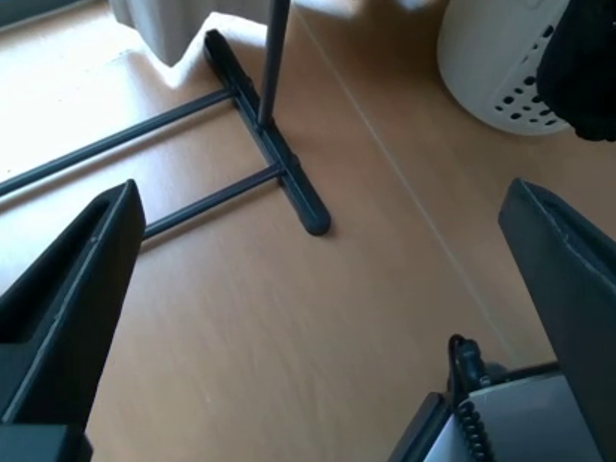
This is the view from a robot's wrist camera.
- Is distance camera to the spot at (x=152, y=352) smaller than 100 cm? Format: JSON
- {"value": true}
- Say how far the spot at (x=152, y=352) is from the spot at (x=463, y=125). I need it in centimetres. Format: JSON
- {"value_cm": 54.8}
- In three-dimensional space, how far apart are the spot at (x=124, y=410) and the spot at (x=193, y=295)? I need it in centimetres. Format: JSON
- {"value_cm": 15.4}
